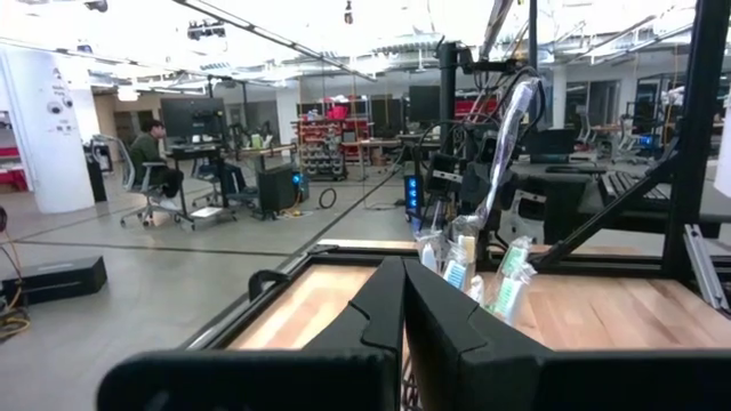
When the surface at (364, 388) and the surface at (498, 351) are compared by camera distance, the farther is the surface at (498, 351).
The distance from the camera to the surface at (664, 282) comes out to 59 centimetres.
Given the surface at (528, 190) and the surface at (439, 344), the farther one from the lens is the surface at (528, 190).
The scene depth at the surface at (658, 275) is 60 centimetres.
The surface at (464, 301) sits 8 centimetres from the camera.
